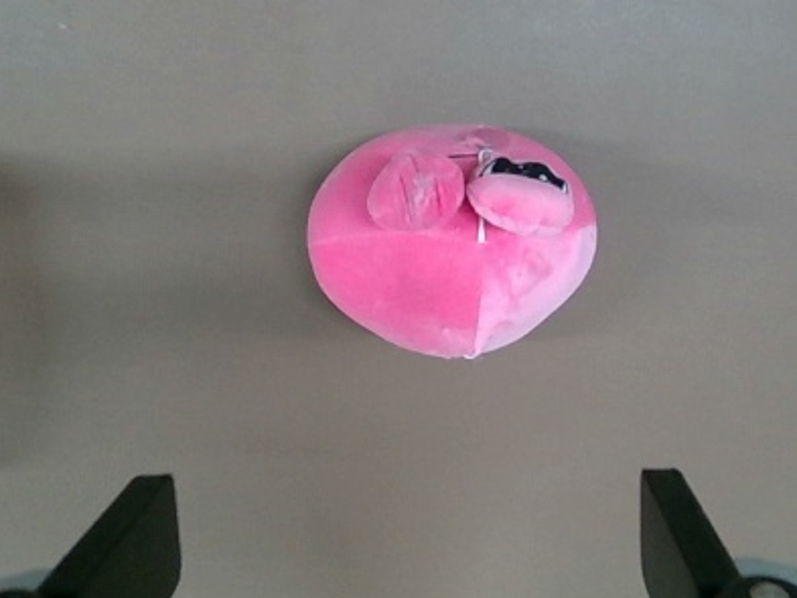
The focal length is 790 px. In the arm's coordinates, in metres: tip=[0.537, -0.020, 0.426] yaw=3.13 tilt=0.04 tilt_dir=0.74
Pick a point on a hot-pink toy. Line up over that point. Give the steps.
Hot-pink toy: at (451, 236)
Where the gripper would land: (458, 219)
Offset right in the picture ≈ -0.004 m
Offset up in the picture ≈ -0.011 m
Picture right, in the arm's axes = (cos(yaw), sin(yaw)) = (cos(3.13), sin(3.13)) = (-1.000, 0.012)
Picture up, in the arm's axes = (-sin(yaw), cos(yaw)) = (-0.012, -1.000)
Move = offset right · picture right + offset up · picture up = -0.004 · (-1.000, 0.012) + (-0.011) · (-0.012, -1.000) = (0.004, 0.011) m
Goal = tip + move = (0.537, -0.020) + (0.004, 0.011) = (0.541, -0.009) m
Length of the move = √(0.004² + 0.011²) = 0.012 m
Lined up before the move (within 0.02 m)? 0.012 < 0.02, so yes
